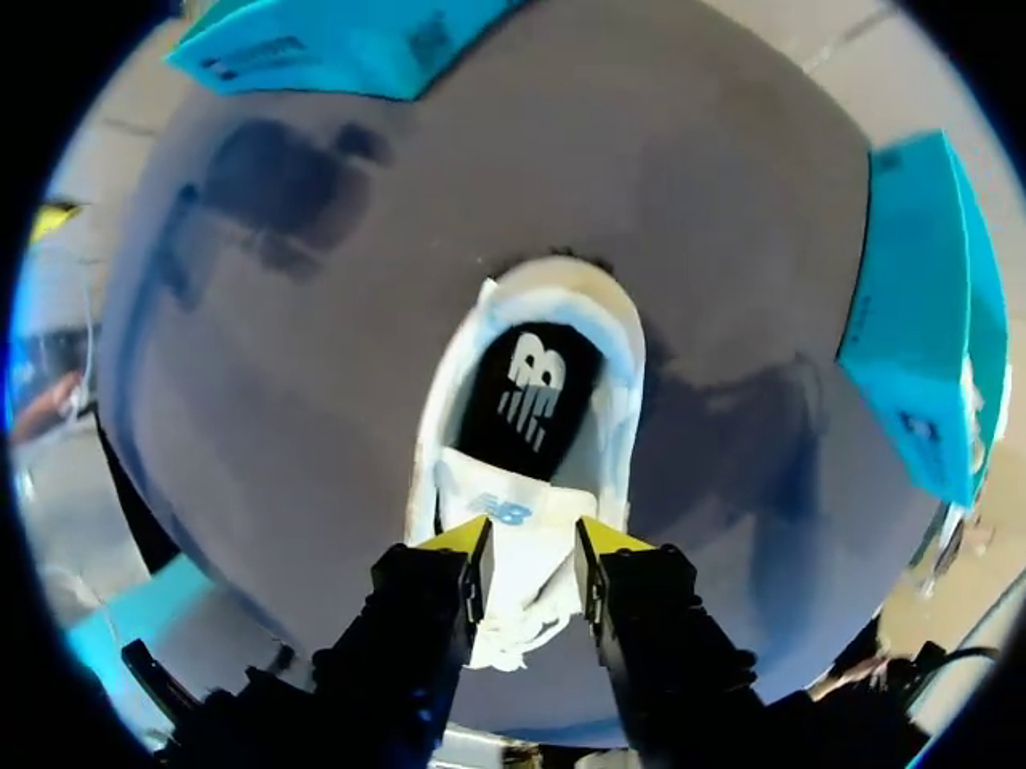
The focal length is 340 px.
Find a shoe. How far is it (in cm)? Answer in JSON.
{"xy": [529, 423], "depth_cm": 17.6}
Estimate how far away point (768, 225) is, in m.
0.192
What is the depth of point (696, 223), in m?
0.194
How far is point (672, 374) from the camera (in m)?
0.214
